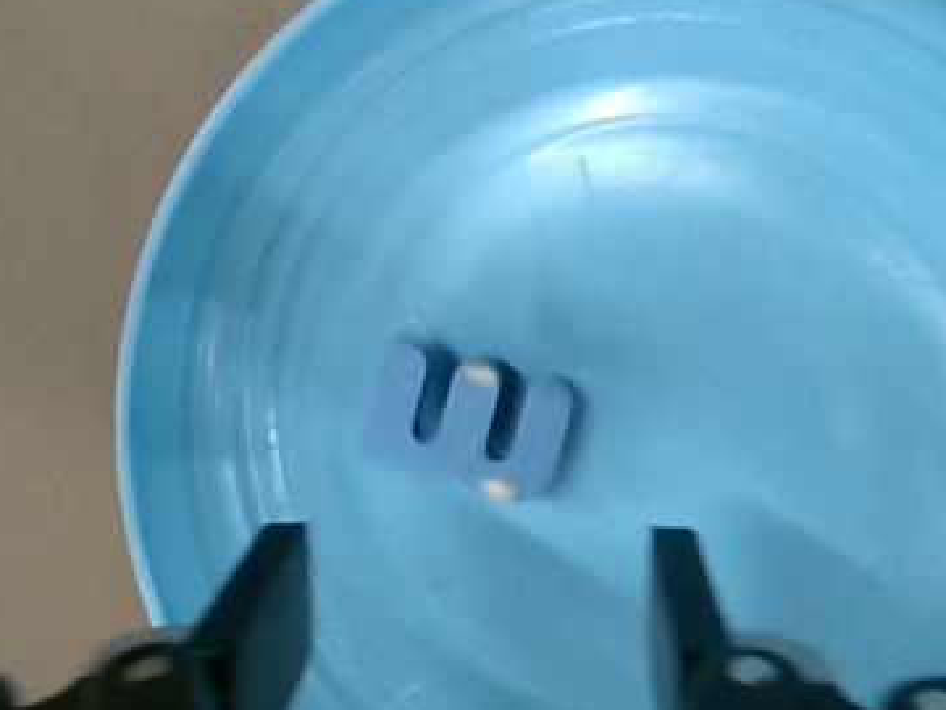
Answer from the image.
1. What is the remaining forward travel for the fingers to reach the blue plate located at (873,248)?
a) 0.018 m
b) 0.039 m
a
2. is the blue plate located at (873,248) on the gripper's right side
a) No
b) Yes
b
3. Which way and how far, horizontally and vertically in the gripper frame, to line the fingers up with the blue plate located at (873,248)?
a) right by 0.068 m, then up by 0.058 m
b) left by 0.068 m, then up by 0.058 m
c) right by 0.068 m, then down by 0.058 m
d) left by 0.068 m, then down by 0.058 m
a
